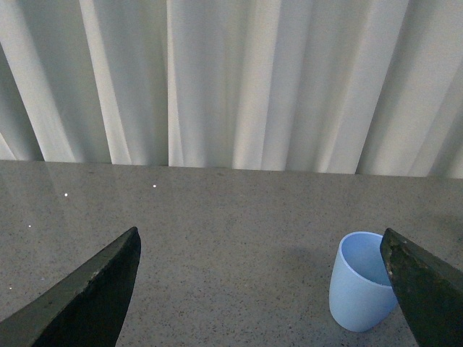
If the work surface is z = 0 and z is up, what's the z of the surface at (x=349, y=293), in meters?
Roughly 0.072m

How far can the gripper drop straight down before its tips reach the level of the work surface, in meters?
Roughly 0.260m

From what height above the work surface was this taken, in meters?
Roughly 0.331m

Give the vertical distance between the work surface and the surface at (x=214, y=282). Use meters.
Roughly 0.000m

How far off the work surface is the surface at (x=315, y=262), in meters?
Roughly 0.000m

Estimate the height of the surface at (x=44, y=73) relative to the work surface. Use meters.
Roughly 0.208m

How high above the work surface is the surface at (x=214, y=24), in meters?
Roughly 0.299m

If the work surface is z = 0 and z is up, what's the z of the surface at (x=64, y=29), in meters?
Roughly 0.283m

